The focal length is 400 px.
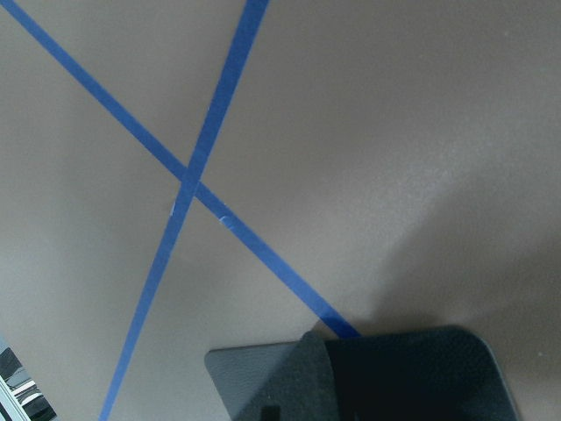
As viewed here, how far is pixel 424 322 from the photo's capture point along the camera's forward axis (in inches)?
6.31

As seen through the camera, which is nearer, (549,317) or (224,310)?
(549,317)

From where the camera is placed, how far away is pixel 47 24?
248 millimetres

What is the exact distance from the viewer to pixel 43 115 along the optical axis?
0.939ft

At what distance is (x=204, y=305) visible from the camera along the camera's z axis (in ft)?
0.793

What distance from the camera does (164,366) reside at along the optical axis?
11.51 inches

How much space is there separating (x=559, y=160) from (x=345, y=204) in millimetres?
74

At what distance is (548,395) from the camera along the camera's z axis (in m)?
0.141

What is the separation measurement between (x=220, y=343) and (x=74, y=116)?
173 millimetres

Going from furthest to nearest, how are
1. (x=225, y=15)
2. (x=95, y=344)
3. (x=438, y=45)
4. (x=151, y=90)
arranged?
(x=95, y=344) > (x=151, y=90) > (x=225, y=15) > (x=438, y=45)

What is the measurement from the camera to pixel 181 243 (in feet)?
0.776

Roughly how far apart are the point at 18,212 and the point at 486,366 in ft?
1.259

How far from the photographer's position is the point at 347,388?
0.189 meters

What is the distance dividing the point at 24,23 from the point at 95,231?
14.4cm

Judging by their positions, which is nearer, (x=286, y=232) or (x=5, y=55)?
(x=286, y=232)

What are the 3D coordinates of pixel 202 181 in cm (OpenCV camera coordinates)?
(-4.0, -1.5, 21.0)

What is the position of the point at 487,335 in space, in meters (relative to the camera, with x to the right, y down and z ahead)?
(0.075, 0.046, 0.147)

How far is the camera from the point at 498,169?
0.129m

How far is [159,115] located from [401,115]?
130 millimetres

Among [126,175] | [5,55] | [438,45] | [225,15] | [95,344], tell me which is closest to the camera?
[438,45]

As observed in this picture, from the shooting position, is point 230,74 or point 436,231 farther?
point 230,74

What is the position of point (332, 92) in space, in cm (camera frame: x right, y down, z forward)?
(2.0, -4.4, 15.4)

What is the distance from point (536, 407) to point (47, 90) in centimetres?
31.9
